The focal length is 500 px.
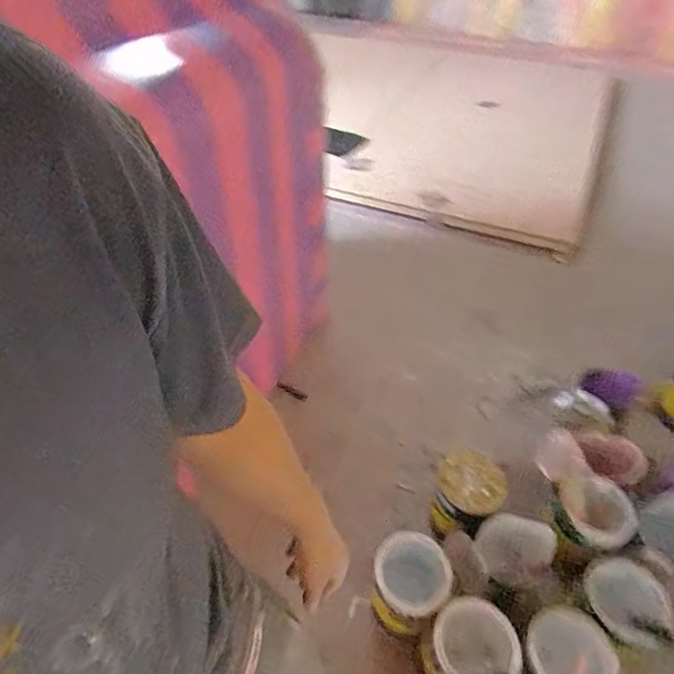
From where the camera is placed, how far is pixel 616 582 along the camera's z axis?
1.133 m

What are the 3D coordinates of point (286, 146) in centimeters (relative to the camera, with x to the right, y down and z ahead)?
(-17.4, -65.5, 171.8)

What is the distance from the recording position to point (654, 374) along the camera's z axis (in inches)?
66.14

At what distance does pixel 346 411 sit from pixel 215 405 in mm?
1354

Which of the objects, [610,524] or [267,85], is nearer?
[610,524]

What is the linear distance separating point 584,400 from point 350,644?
96.4 centimetres

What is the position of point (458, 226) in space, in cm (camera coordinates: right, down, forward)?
(60.8, -55.4, 249.5)

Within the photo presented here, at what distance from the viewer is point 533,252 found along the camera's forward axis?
2.394 metres

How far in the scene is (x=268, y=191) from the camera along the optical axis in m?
1.749

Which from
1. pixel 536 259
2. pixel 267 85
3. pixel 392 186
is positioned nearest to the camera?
pixel 267 85

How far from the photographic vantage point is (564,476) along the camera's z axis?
50.52 inches

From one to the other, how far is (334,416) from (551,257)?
4.653ft

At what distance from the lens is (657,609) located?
1.075 meters

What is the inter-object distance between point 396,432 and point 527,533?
534 millimetres

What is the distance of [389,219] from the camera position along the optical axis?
2.656 m

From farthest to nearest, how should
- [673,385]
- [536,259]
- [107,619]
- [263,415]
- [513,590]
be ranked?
[536,259]
[673,385]
[513,590]
[263,415]
[107,619]

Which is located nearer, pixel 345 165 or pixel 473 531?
pixel 473 531

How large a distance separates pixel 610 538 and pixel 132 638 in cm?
121.6

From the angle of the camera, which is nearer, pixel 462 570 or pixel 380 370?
pixel 462 570

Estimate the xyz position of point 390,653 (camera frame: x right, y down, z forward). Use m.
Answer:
(0.121, 0.720, 1.136)

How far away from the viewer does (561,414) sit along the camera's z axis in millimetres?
1568

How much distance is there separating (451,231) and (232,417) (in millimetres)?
2334

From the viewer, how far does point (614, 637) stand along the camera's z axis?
3.340 feet
